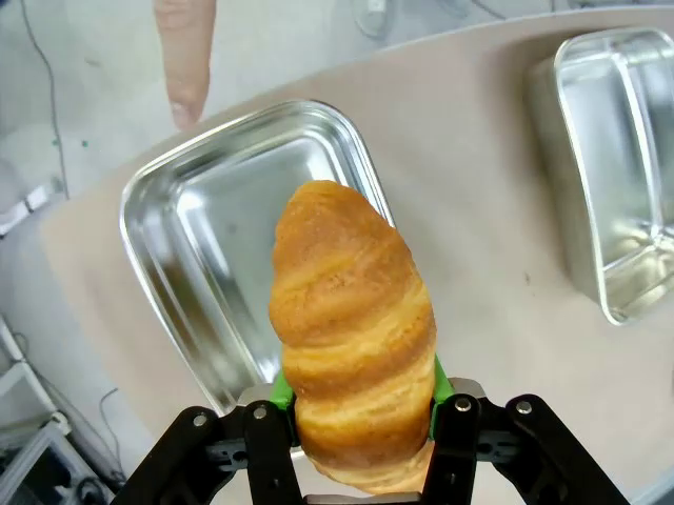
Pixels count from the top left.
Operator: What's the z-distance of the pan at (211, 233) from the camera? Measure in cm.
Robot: 22.9 centimetres
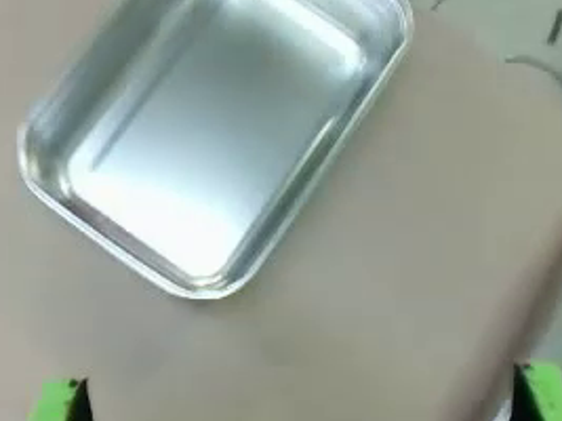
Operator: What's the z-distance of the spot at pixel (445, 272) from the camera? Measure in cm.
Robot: 40.6 centimetres
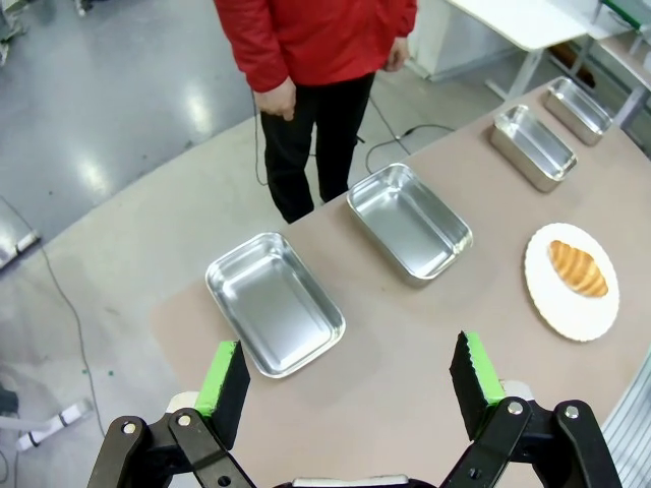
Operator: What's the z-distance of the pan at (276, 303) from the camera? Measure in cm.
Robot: 53.1 centimetres
